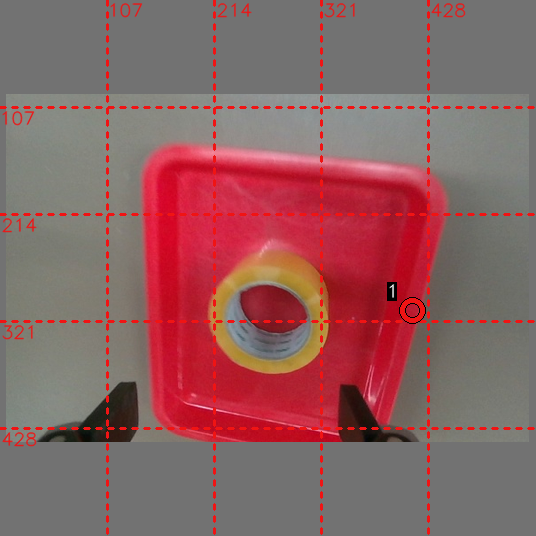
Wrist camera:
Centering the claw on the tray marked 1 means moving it 14.8 cm right and 0.3 cm up.
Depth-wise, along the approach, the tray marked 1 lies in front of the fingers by 14.9 cm.
